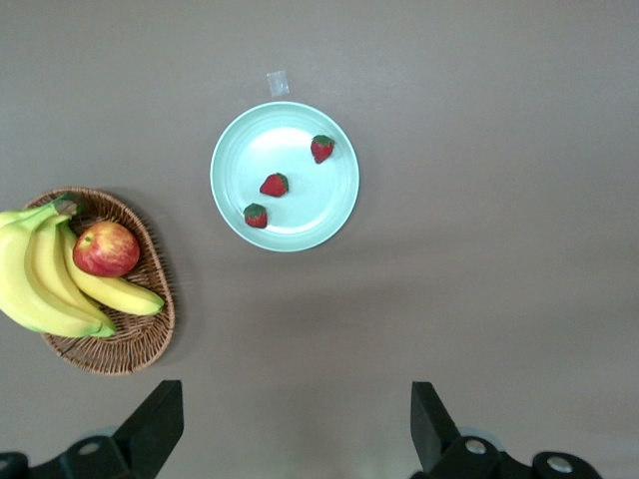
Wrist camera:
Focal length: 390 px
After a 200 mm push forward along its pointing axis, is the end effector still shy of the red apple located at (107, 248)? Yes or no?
Yes
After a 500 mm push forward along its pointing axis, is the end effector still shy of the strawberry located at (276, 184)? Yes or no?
No
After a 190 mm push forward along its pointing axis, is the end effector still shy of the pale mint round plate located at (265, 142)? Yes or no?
Yes
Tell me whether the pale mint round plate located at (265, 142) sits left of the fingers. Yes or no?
Yes
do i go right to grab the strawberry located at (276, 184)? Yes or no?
No
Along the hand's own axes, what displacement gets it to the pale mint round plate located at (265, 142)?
Left: 68 mm, up: 168 mm and forward: 375 mm
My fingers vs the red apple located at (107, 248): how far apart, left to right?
Left: 265 mm
